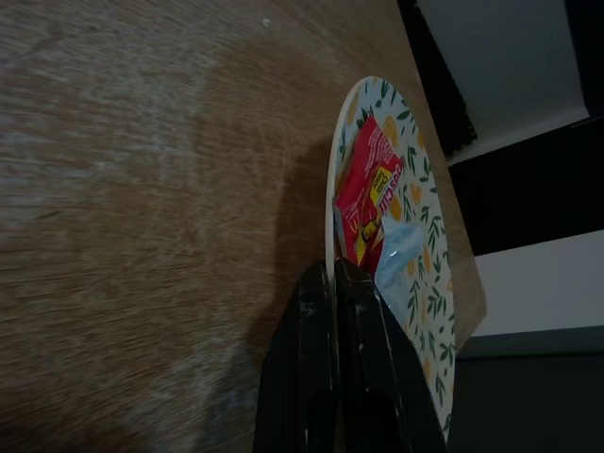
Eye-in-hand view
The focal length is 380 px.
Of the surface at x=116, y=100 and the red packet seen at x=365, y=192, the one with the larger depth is the red packet seen at x=365, y=192.
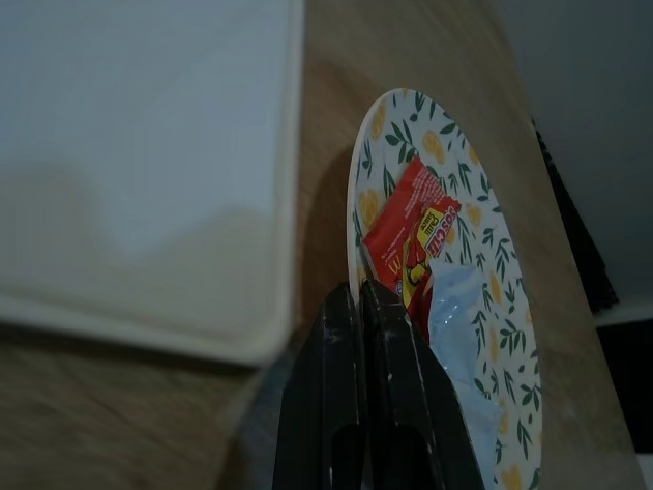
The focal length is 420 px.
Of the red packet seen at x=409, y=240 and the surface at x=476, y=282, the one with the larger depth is the surface at x=476, y=282.
